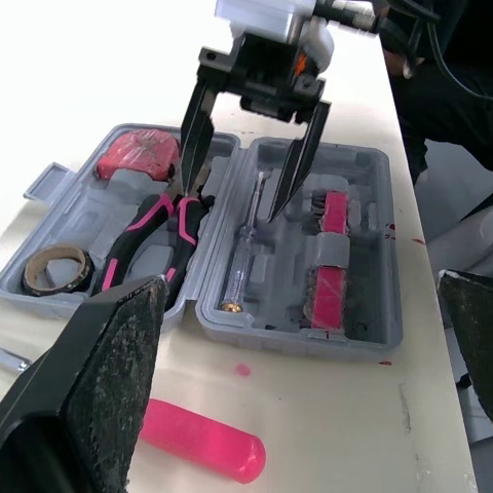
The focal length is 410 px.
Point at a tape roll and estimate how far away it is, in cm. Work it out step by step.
Location: (64, 251)
Opposite edges: (24, 274), (92, 264)
Size in the image = √((92 − 24)² + (274 − 264)²) = 69 px
Real size ≈ 3.9 cm
Distance = focal length × real size / size in the image = 410 × 3.9 / 69 = 23.2 cm
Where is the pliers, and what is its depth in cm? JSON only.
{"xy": [157, 207], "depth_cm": 28.1}
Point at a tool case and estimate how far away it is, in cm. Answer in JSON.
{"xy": [91, 210], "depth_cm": 29.3}
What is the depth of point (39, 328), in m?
0.230
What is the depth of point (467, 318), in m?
0.091
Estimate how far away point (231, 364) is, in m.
0.219
